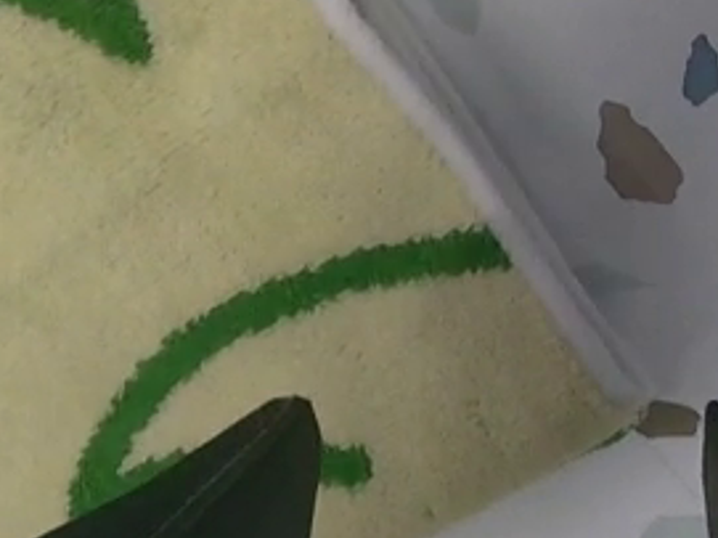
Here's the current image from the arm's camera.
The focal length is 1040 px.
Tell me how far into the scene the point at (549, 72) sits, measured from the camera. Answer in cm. I'd estimate 17.6 cm.
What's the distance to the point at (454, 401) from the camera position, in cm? 18.2 cm.
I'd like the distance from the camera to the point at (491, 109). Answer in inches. I'd say 7.1 in.
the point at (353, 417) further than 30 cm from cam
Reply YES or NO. NO
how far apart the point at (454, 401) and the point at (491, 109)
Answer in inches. It comes to 2.0 in.
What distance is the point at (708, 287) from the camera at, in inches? It's roughly 7.1 in from the lens.
